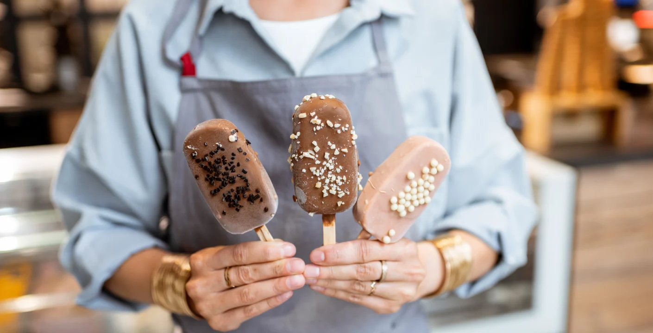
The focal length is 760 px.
**Estimate the camera's range to point (373, 227). Use cm. Return JSON.**
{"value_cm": 74.2}

**What distance is the ice cream bar with chopped nuts at (324, 159) from the camera at? Use cm. Return JSON.**
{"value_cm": 71.4}

**Work out how far the gold bracelet at (172, 285) is from the camera's viewpoint. Use cm. Return JSON.**
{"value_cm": 79.6}

**What's the camera depth reading for point (199, 152)? Use cm. Return JSON.**
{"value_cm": 70.3}

**Is point (386, 98) in excess of 60 cm from the lens? Return JSON.**
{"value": true}

**I'd like the distance from the camera to point (110, 208). Use cm. Return JSON.**
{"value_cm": 87.8}

